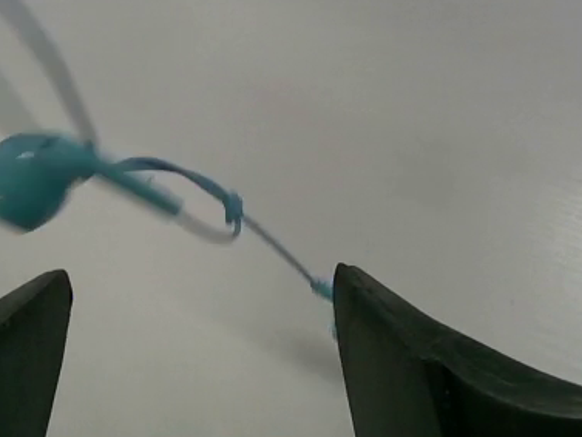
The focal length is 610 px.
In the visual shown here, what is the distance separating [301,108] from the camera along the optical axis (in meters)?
0.277

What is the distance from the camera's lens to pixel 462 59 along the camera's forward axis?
10.14 inches

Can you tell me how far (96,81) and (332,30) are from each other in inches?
5.30

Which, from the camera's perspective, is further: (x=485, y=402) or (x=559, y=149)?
(x=559, y=149)

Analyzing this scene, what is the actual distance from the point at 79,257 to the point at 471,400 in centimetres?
25.8

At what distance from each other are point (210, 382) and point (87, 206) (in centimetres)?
11.5

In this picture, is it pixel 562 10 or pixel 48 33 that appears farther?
pixel 48 33

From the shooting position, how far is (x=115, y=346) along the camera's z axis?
277mm

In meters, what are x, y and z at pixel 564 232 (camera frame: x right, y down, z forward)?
(0.096, 0.005, 0.227)

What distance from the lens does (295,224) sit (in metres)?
0.263

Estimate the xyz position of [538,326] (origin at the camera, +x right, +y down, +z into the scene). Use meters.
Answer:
(0.085, 0.037, 0.221)

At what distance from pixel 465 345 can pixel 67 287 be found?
0.091 m

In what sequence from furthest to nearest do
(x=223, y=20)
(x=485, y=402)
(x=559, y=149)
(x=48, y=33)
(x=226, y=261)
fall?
(x=48, y=33) > (x=223, y=20) > (x=226, y=261) > (x=559, y=149) > (x=485, y=402)

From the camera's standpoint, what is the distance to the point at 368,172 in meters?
0.258

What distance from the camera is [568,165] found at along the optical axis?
0.233m

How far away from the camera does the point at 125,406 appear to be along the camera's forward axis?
0.876 feet

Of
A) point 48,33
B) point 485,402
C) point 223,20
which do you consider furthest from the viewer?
point 48,33

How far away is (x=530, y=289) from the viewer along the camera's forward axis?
0.740 feet

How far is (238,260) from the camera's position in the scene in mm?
268

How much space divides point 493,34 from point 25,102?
0.253 meters

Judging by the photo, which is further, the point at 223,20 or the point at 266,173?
the point at 223,20

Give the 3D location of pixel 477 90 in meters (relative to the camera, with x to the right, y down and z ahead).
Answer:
(0.074, -0.051, 0.252)

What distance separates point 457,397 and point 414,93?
200mm
